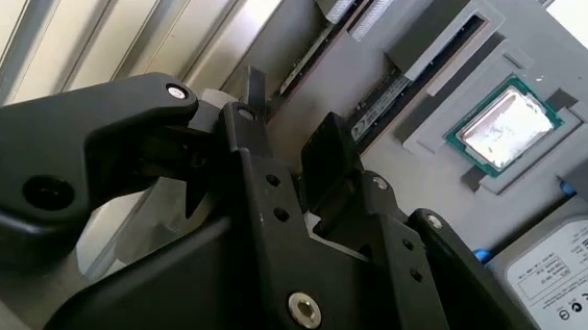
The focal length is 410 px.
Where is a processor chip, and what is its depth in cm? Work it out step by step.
Location: (511, 120)
Endpoints: (470, 159), (537, 98)
Size in pixels = sqrt((537 - 470)**2 + (159 - 98)**2) = 91 px
Actual size ~ 3.6 cm
Depth = focal length * actual size / size in pixels = 410 * 3.6 / 91 = 16.2 cm
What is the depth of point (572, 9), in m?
0.17
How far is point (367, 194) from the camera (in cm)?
11.7
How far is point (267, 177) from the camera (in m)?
0.09
